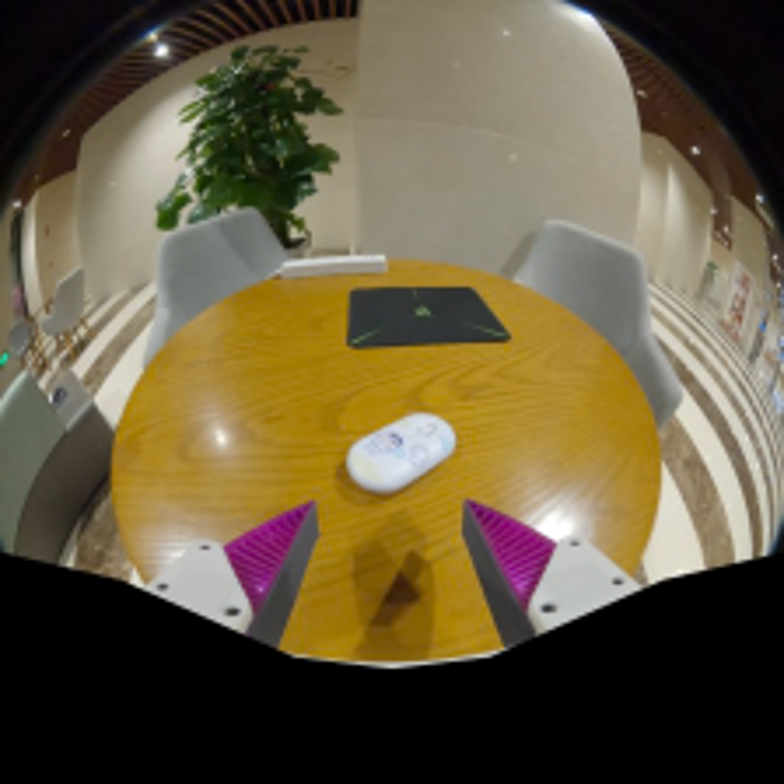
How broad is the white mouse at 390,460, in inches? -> 1.9
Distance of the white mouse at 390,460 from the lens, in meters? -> 0.257
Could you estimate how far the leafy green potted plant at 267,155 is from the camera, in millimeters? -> 1068
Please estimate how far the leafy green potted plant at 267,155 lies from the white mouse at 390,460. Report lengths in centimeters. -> 158.8
